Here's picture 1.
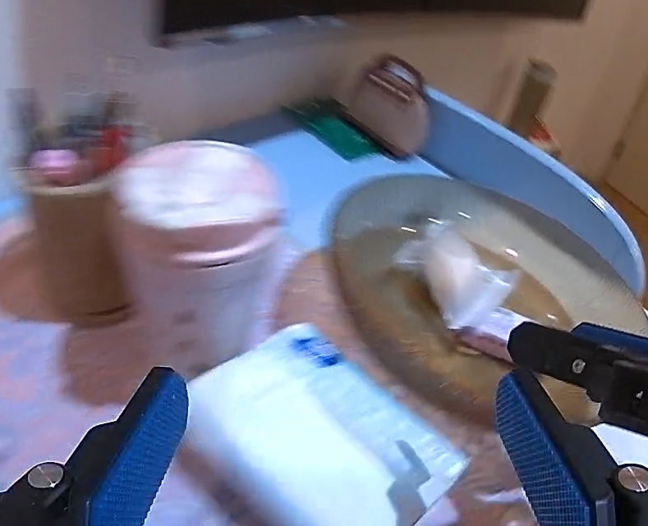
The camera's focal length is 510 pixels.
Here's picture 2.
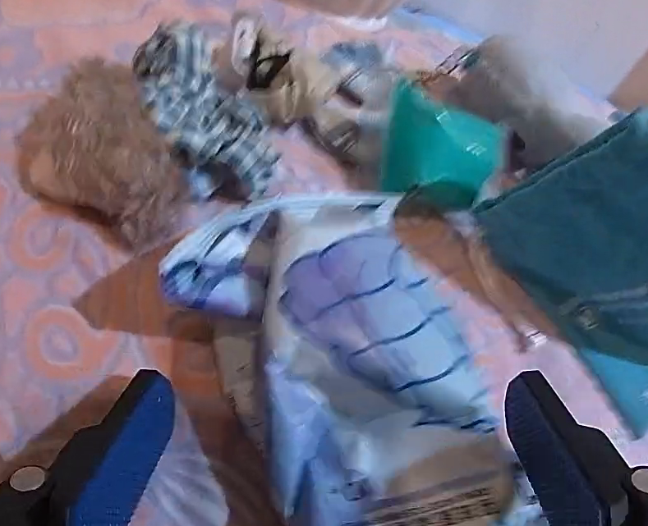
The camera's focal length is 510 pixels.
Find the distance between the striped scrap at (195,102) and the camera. 14.6 cm or so.
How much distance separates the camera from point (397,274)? That's 11.3 cm.
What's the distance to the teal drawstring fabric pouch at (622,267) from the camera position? The teal drawstring fabric pouch at (622,267) sits about 16.1 cm away.
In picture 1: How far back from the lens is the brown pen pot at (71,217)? It's 25.3 cm away.
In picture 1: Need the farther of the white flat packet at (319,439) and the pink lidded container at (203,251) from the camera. The white flat packet is the farther one.
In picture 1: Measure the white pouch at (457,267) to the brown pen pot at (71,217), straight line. Just about 29.3 cm.
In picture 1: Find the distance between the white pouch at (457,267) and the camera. Depth: 40.7 cm.
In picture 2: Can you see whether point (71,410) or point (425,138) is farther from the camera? The more distant is point (425,138).
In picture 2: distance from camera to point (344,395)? Around 10.5 cm.
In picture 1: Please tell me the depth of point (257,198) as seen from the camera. It's roughly 23.9 cm from the lens.
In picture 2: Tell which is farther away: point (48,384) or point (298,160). Point (298,160) is more distant.
